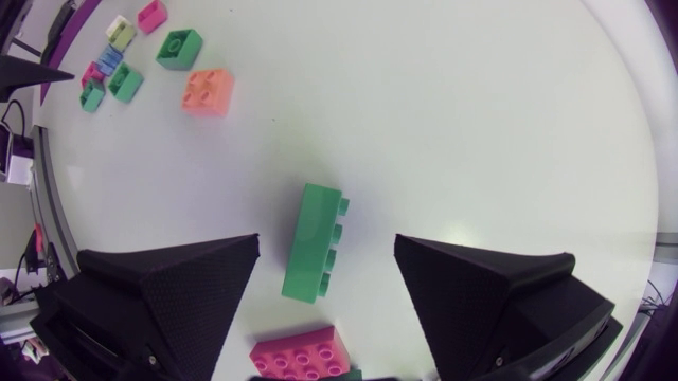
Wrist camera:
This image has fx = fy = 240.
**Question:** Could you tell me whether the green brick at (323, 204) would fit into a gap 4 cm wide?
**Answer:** Yes.

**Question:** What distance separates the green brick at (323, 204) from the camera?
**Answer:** Approximately 12.0 cm.

